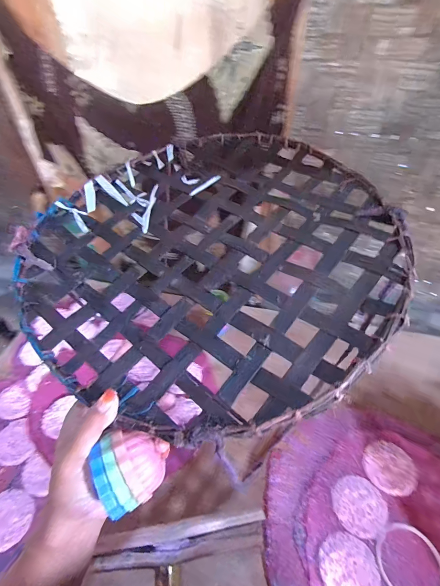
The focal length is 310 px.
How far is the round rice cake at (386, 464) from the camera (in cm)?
52.8
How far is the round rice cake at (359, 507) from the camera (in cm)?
49.3
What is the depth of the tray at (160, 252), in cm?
32.6
